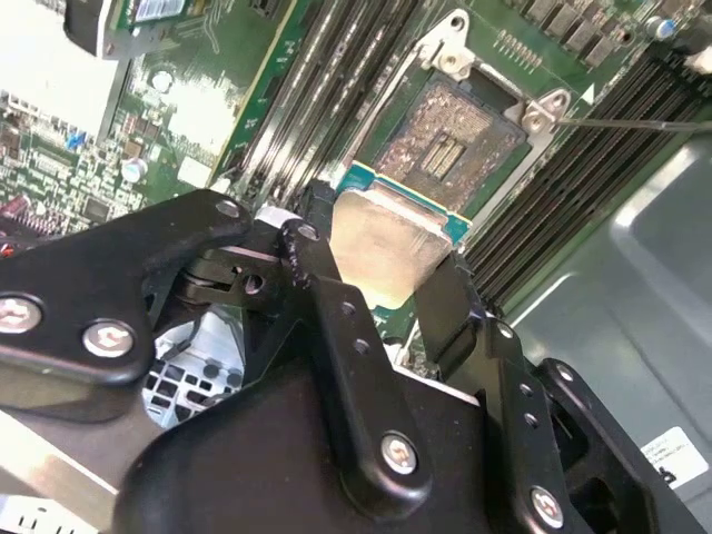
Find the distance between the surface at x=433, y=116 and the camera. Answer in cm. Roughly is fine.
19 cm

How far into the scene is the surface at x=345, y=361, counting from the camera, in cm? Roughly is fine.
7 cm

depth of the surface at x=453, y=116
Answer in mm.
191 mm

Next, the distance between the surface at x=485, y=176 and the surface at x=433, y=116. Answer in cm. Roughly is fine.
4 cm

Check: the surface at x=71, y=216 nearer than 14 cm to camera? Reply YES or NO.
NO

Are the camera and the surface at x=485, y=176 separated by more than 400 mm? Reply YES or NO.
NO

